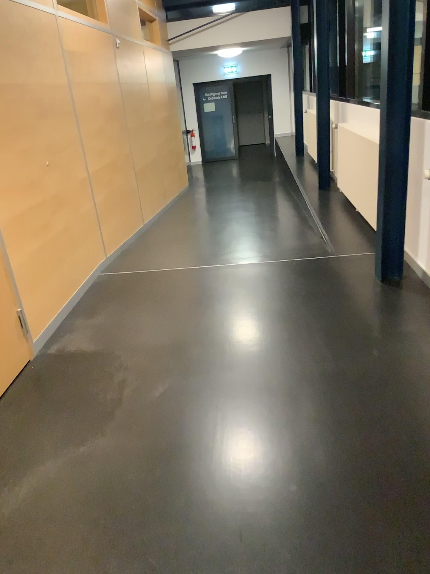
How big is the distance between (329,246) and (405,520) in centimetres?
291

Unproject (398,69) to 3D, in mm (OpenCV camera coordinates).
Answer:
(1130, -1291, 2914)

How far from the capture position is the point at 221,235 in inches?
194

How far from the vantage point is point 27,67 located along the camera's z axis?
3092 millimetres

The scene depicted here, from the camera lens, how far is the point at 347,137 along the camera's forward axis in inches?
195

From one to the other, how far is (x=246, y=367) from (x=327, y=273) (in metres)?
1.39

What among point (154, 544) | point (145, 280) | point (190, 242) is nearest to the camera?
point (154, 544)

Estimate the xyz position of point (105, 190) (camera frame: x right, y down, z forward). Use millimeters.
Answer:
(-1034, -856, 4527)

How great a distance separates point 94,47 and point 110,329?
2956 millimetres

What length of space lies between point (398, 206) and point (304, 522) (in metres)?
2.30

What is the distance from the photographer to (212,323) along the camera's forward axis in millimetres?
3082

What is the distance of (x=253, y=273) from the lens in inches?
150

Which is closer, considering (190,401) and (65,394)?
(190,401)

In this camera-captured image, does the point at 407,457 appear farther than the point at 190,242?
No

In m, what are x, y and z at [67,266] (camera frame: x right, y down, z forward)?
(-1.08, -0.10, 3.52)

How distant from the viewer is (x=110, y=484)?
1.88 meters

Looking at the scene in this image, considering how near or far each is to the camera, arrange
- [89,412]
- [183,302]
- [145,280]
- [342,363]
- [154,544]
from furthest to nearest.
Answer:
1. [145,280]
2. [183,302]
3. [342,363]
4. [89,412]
5. [154,544]

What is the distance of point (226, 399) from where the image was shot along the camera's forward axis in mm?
2328

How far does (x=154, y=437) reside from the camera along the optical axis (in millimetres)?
2117

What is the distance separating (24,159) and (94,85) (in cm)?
186

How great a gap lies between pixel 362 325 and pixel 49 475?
1.87m

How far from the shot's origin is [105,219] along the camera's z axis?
4453 millimetres

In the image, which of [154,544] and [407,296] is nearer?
[154,544]
